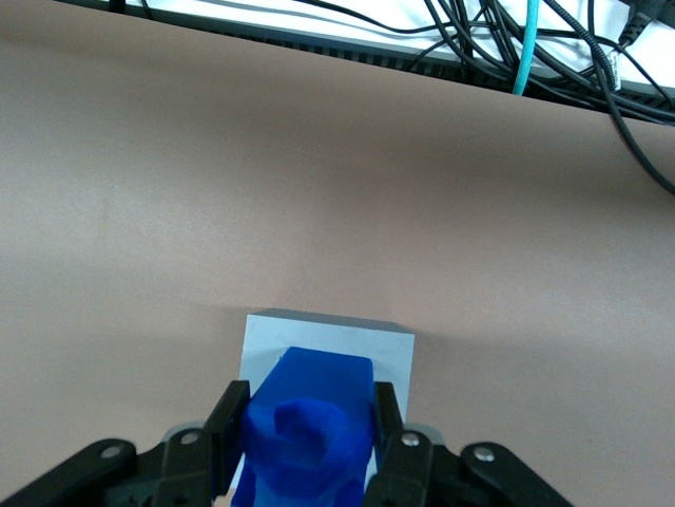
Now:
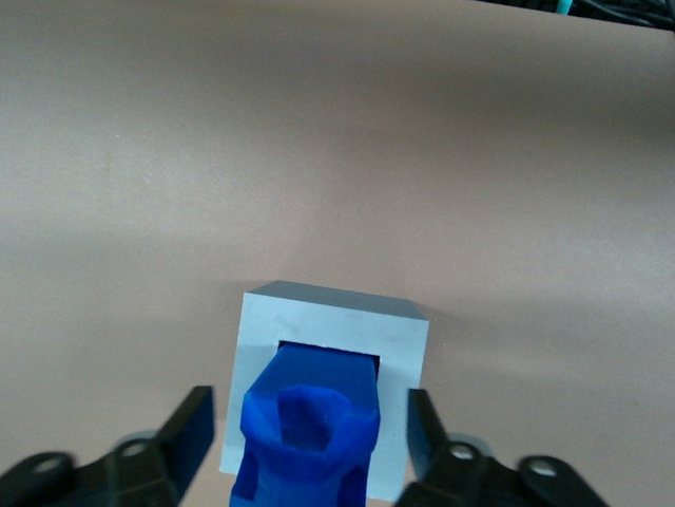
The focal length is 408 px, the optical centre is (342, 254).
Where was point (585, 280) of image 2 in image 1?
[543, 326]
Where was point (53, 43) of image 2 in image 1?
[60, 100]
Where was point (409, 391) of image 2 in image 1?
on the gripper
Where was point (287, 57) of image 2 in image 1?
[278, 120]
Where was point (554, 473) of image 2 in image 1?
on the gripper
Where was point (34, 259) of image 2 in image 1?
[27, 300]
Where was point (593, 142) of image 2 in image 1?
[547, 203]
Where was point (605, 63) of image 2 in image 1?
[556, 137]
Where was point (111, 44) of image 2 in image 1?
[115, 103]
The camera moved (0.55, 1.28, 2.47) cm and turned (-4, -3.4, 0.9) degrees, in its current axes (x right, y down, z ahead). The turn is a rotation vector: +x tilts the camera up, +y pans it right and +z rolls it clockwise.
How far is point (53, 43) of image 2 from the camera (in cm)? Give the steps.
In image 1: (60, 100)
Lens distortion: small
Without the rotation = (60, 100) rotated by (4, 3.4, -0.9) degrees = (85, 78)
Shift in y = 78 - 43 = 35 px
Pixels from centre = 78 - 254 = -176 px
Depth = (focal length * move down - pixels from centre * move ahead) / shift = (408 * 1.28 - (-176) * 2.47) / 35 = (522.24 - (-434.72)) / 35 = 956.96 / 35 = 27.3 cm
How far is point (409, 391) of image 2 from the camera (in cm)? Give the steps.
In image 1: it moves with the camera, so can't triangulate
Depth ~ 14.0 cm
